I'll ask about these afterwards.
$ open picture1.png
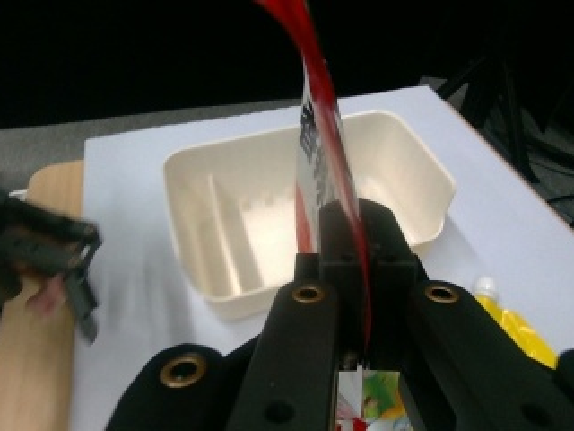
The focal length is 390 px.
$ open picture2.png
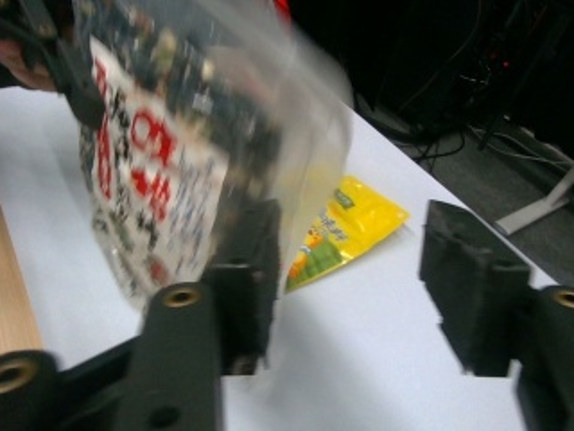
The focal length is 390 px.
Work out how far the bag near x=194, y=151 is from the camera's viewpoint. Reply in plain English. Roughly 159 millimeters.
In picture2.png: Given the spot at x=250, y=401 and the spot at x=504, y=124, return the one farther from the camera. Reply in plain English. The spot at x=504, y=124.
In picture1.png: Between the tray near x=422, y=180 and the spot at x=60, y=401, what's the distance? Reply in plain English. roughly 366 millimeters
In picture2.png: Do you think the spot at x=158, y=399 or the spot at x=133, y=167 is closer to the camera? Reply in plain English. The spot at x=158, y=399 is in front.
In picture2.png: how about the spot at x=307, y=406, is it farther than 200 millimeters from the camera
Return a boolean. true
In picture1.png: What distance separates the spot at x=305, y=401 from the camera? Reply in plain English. 49 millimeters, roughly.
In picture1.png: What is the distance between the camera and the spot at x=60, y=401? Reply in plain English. Estimated at 326 millimeters.
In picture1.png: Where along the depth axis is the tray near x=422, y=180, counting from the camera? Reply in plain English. Depth: 368 millimeters.
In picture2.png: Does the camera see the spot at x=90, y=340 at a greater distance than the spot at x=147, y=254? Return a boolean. true
